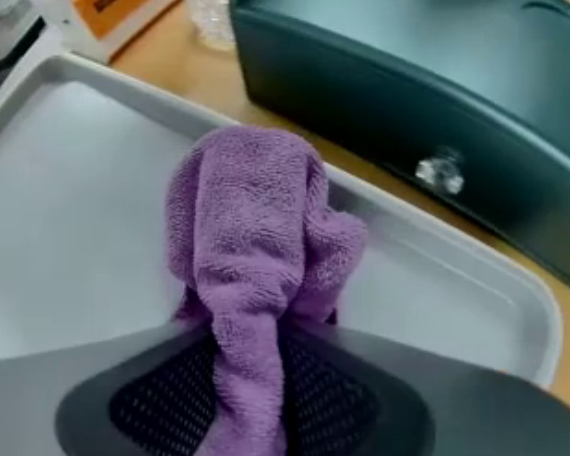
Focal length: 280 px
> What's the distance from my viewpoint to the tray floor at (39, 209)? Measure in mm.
roughly 143 millimetres
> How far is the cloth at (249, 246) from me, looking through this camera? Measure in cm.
roughly 9.9 centimetres
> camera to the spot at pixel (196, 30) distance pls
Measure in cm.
roughly 19.6 centimetres
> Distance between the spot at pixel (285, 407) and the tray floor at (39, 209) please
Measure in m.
roughly 0.184 metres
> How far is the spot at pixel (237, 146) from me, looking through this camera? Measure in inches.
roughly 4.0 inches
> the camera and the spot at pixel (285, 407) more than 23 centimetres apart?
no
